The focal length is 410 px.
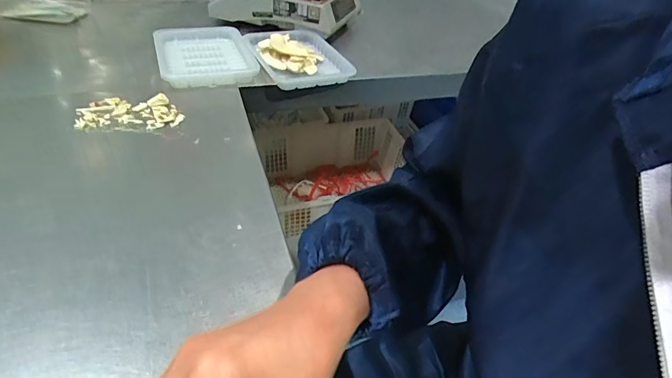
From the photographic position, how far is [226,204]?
0.42 metres

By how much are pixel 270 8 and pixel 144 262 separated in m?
0.54

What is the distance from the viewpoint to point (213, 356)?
195mm

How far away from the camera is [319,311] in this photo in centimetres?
23.6

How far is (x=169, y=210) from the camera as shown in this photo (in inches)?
15.64

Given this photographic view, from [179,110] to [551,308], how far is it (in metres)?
0.48

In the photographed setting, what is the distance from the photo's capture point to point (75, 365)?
0.913ft

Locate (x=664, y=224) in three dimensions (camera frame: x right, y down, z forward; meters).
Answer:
(0.111, 0.012, 0.140)

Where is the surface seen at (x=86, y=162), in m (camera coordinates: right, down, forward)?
(-0.260, -0.027, 0.432)

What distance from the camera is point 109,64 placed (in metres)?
0.68

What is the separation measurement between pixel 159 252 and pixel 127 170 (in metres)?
0.12

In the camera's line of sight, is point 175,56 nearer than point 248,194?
No

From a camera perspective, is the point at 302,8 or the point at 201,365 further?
the point at 302,8

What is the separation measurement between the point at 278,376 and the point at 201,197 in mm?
263

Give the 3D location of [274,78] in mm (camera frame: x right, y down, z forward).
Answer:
(-91, -164, 616)

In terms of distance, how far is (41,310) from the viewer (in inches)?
12.04

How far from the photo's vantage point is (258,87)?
61.6 centimetres

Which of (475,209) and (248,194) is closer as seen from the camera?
(475,209)

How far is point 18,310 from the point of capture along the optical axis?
303 millimetres

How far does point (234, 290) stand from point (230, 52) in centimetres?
43.5

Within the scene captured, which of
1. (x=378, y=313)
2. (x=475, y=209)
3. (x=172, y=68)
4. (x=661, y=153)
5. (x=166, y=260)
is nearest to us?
(x=661, y=153)

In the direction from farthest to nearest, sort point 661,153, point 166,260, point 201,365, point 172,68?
point 172,68, point 166,260, point 201,365, point 661,153

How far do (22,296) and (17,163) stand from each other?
0.18 meters
